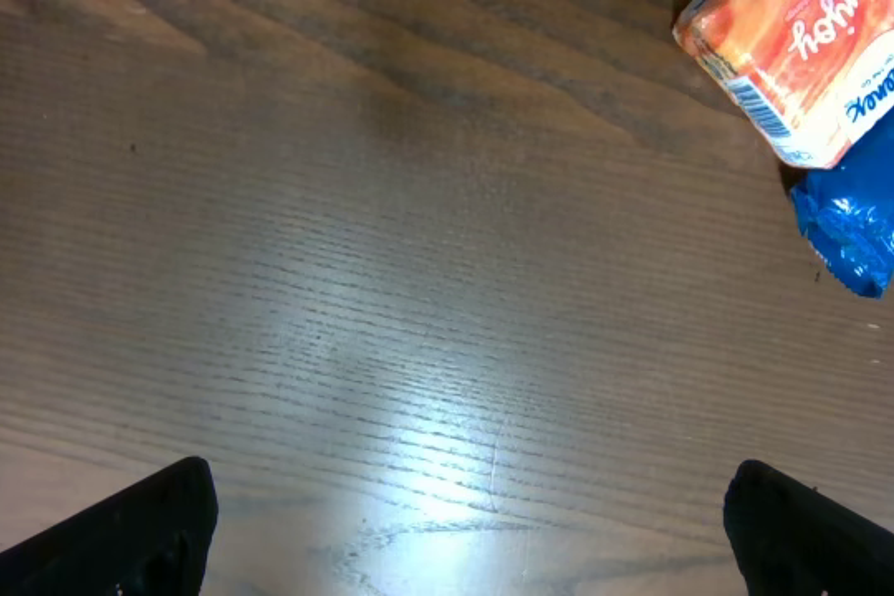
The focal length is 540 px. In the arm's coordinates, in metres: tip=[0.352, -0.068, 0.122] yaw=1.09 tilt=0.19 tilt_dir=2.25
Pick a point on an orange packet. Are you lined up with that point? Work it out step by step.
Orange packet: pixel (815, 60)
Spot straight below the gripper: (440, 289)
Error right in the picture ~ 0.122 m
Error up in the picture ~ 0.086 m
Picture right, in the arm's axes = (cos(yaw), sin(yaw)) = (cos(1.09), sin(1.09)) = (0.462, 0.887)
Picture up, in the arm's axes = (-sin(yaw), cos(yaw)) = (-0.887, 0.462)
Move = error right * picture right + error up * picture up = 0.122 * (0.462, 0.887) + 0.086 * (-0.887, 0.462) = (-0.020, 0.148) m
Goal = tip + move = (0.352, -0.068) + (-0.020, 0.148) = (0.332, 0.080) m
Distance to move = sqrt((-0.020)**2 + 0.148**2) = 0.149 m
Lined up (within 0.02 m)? 0.149 >= 0.02, so no
